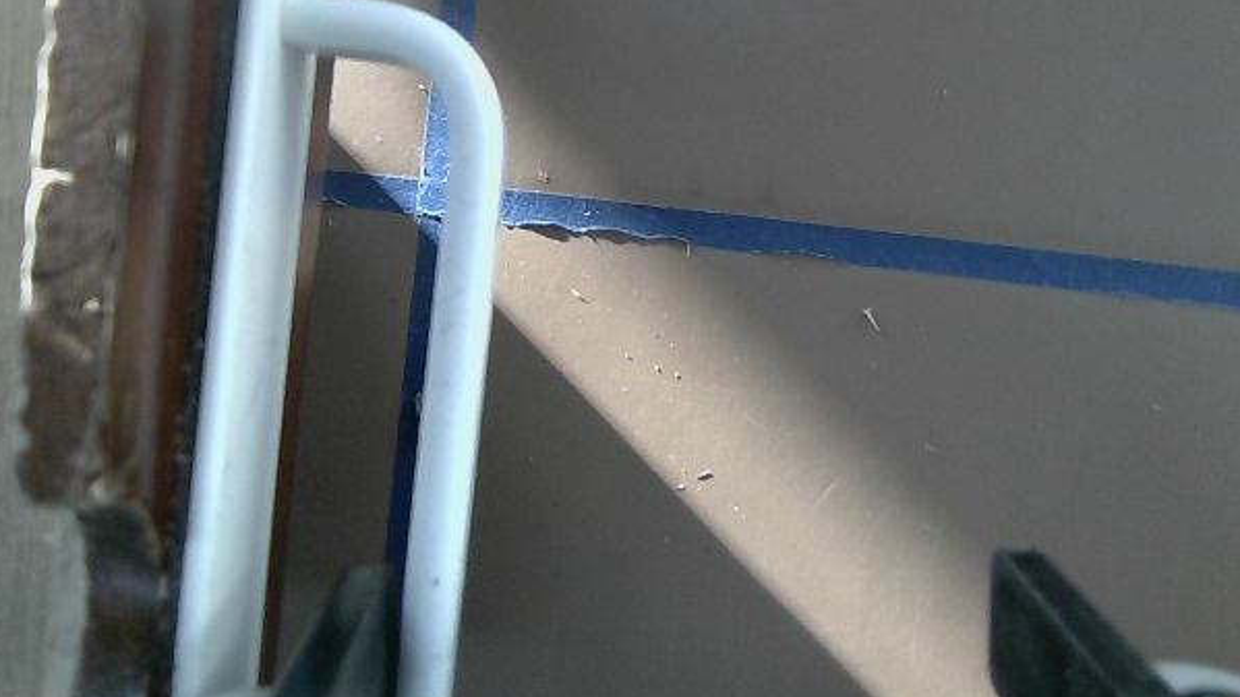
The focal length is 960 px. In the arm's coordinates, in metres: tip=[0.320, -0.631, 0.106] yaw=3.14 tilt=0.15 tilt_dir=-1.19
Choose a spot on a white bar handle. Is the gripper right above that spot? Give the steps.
White bar handle: at (290, 23)
Spot straight below the gripper: (689, 453)
Gap right in the picture ≈ -0.047 m
Gap up in the picture ≈ 0.082 m
Picture right, in the arm's axes = (cos(yaw), sin(yaw)) = (cos(3.14), sin(3.14)) = (-1.000, 0.002)
Picture up, in the arm's axes = (-sin(yaw), cos(yaw)) = (-0.002, -1.000)
Move = gap right × picture right + gap up × picture up = -0.047 × (-1.000, 0.002) + 0.082 × (-0.002, -1.000) = (0.047, -0.082) m
Target = tip + move = (0.320, -0.631) + (0.047, -0.082) = (0.367, -0.713) m
Distance to move = √(0.047² + (-0.082)²) = 0.095 m
Lined up (within 0.02 m)? 0.095 ≥ 0.02, so no
